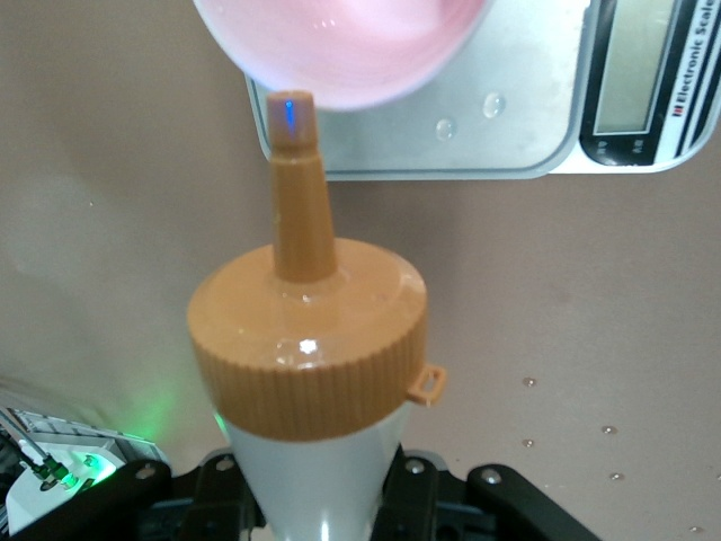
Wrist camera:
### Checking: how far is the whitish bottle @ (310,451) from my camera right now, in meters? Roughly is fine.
0.09

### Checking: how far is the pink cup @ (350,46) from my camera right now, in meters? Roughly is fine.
0.16

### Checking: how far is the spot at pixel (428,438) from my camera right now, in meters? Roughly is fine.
0.37

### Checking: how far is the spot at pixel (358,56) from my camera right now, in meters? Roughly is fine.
0.15

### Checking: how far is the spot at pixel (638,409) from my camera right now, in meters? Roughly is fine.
0.30

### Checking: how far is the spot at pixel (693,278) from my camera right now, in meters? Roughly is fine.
0.24

